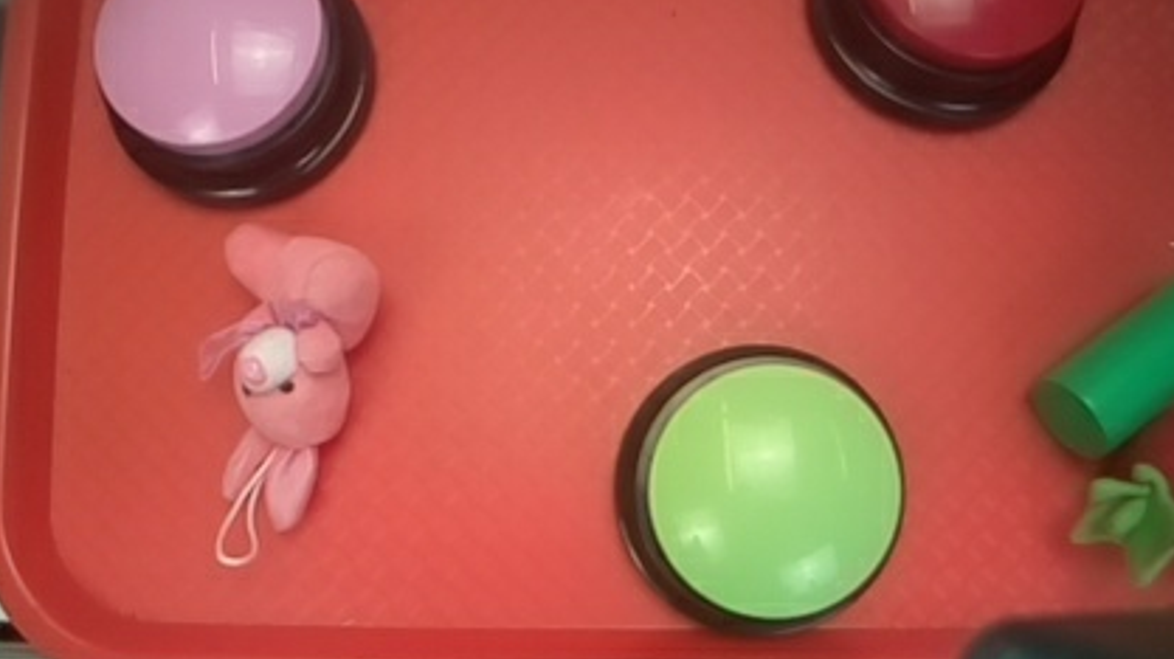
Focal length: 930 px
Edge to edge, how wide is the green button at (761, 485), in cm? Approximately 7.2 cm.
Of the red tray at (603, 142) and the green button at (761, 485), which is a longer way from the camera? I think the red tray.
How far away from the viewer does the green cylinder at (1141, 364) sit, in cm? The green cylinder at (1141, 364) sits about 27.0 cm away.
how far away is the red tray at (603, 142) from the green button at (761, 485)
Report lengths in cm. It's about 12.3 cm.
